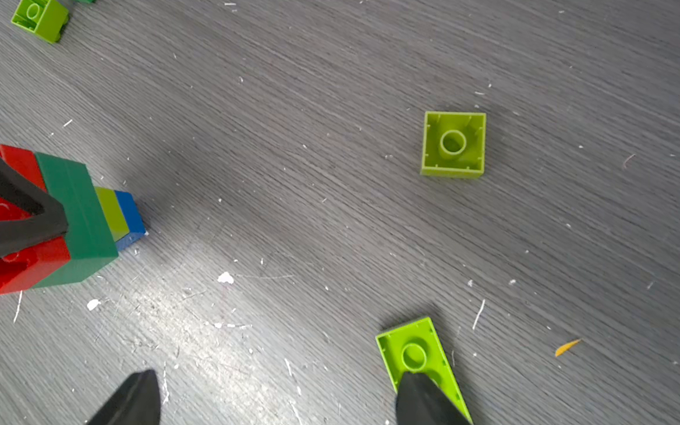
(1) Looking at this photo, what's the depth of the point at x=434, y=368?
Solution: 0.230 m
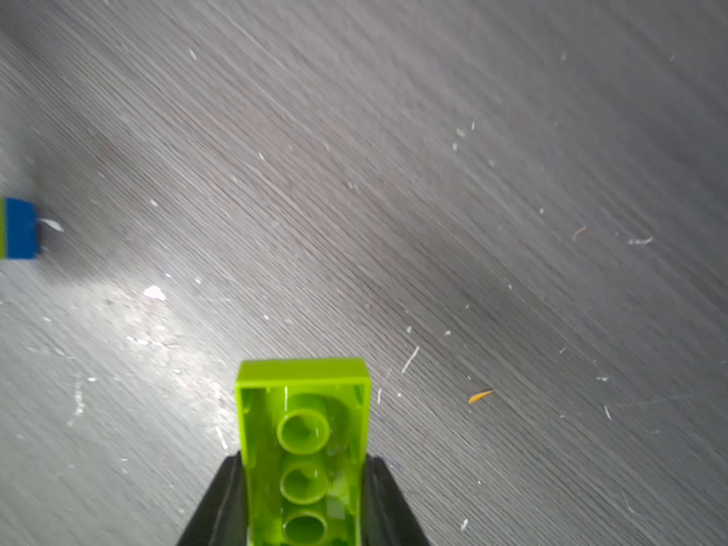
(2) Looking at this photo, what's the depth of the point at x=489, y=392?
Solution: 0.209 m
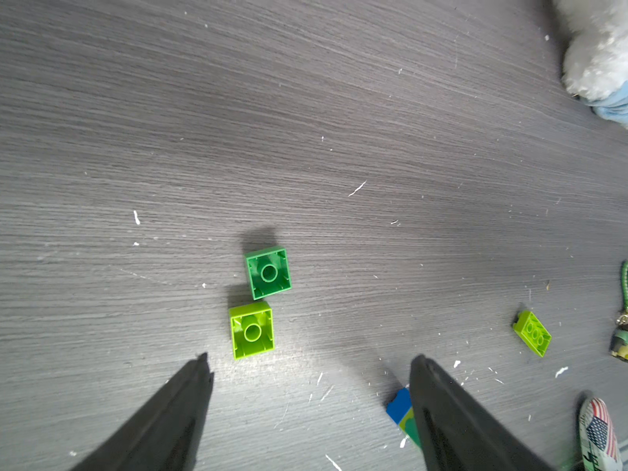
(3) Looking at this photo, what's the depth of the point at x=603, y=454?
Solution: 0.419 m
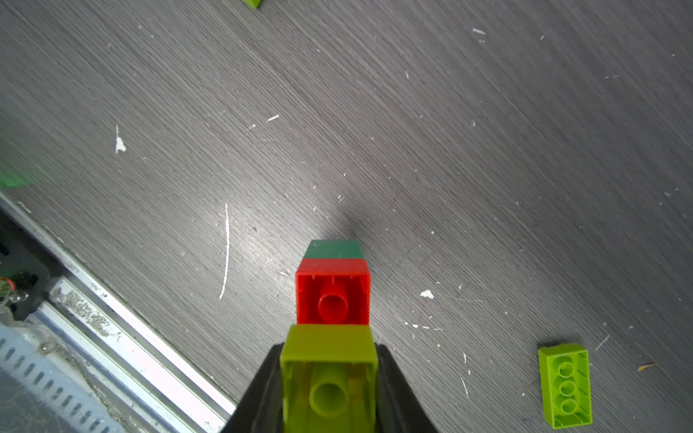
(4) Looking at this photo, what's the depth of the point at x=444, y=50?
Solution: 0.179 m
